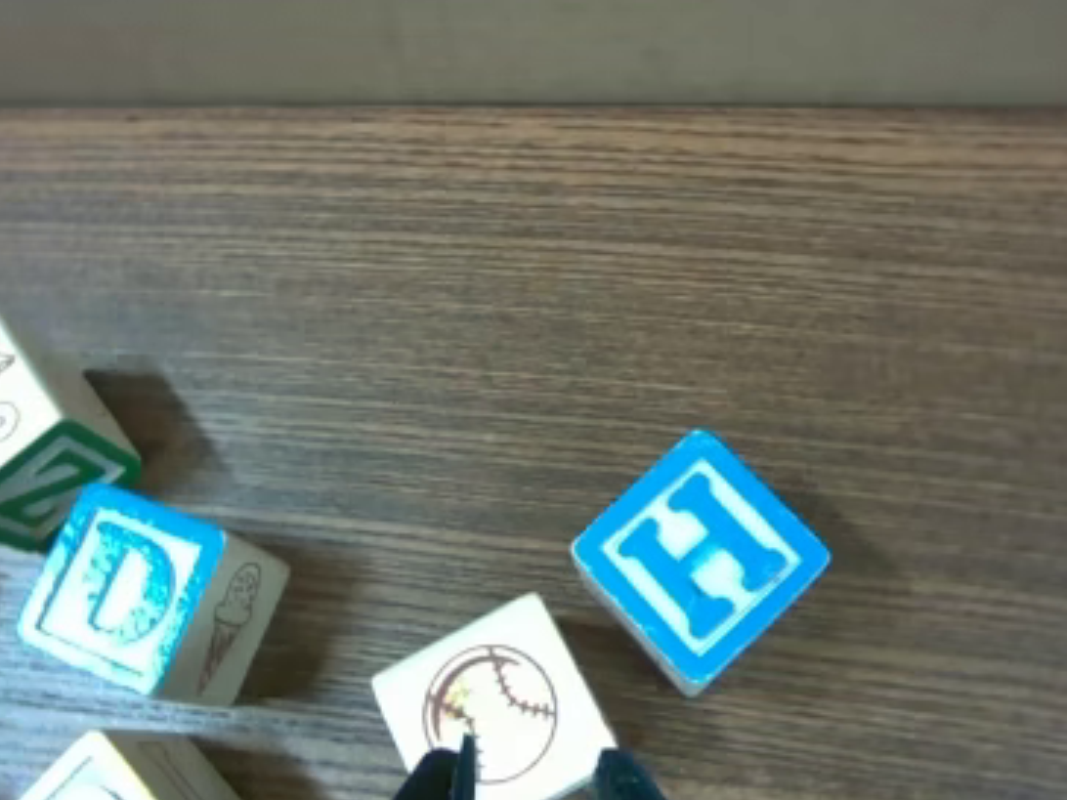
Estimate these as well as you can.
<question>If the image were rotated by four quarter turns, would the blue block seen at (699, 555) sit on the left or right?</question>
<answer>right</answer>
<question>Supposing the image were spun a quarter turn four times, would the cube seen at (1, 432) lie to the right or left of the blue block seen at (699, 555)?</question>
<answer>left</answer>
<question>Which direction, left or right in the image, do you nudge the cube seen at (1, 432) to move it nearer the circle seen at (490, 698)?</question>
<answer>right</answer>
